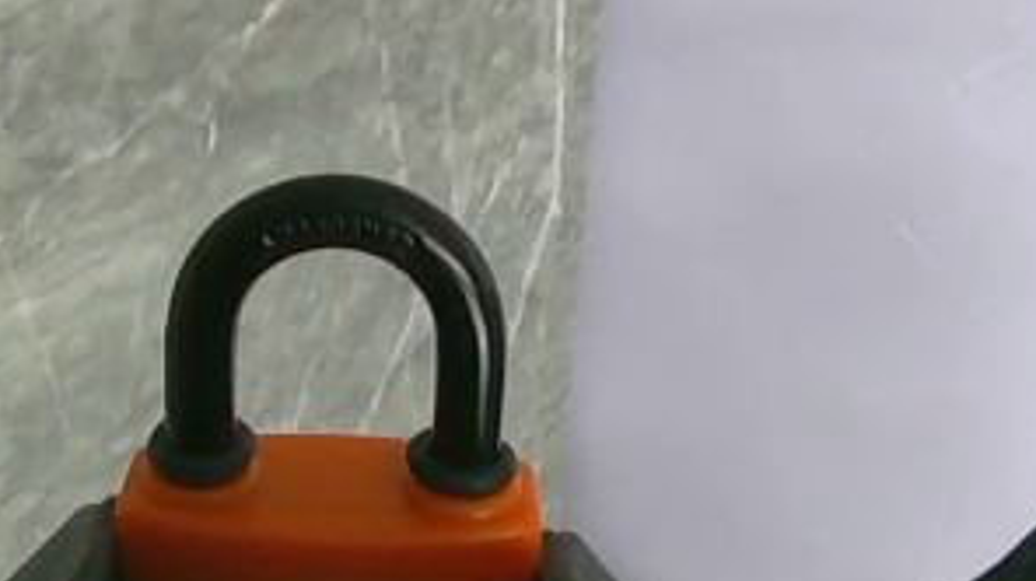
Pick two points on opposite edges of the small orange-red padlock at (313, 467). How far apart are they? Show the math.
Real size ≈ 3.8 cm
Endpoints: (134, 467), (530, 467)
Apparent size = 530 - 134 = 396 px
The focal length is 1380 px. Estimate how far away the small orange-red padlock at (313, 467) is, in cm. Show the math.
Distance from the camera = focal length · real size / apparent size = 1380 · 3.8 / 396 = 13.2 cm
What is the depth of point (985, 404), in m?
0.608
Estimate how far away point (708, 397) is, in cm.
67.7
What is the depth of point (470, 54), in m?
0.523
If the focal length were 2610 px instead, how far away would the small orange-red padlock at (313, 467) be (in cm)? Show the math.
Distance from the camera = focal length · real size / apparent size = 2610 · 3.8 / 396 = 25.0 cm
